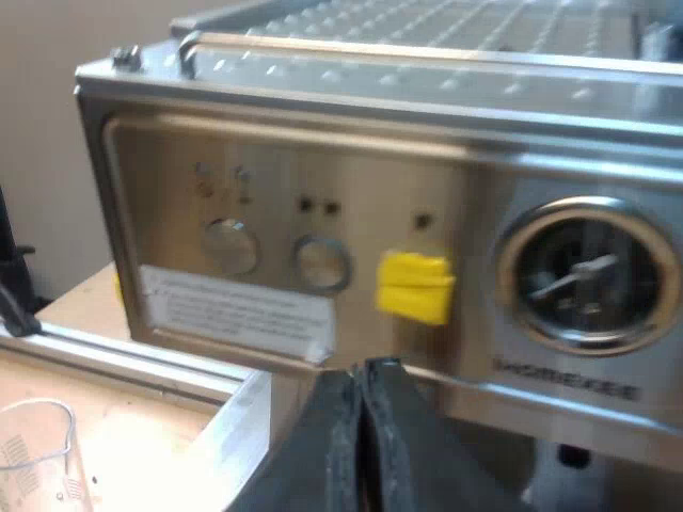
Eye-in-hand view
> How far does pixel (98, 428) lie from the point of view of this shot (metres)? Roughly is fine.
0.52
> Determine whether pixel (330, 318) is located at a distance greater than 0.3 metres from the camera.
No
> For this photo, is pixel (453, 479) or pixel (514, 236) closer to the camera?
pixel (453, 479)
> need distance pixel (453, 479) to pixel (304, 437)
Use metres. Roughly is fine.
0.02
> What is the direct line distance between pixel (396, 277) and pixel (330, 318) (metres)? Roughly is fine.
0.03
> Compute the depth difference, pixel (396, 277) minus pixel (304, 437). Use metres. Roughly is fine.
0.10
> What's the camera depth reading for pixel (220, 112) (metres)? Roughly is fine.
0.19
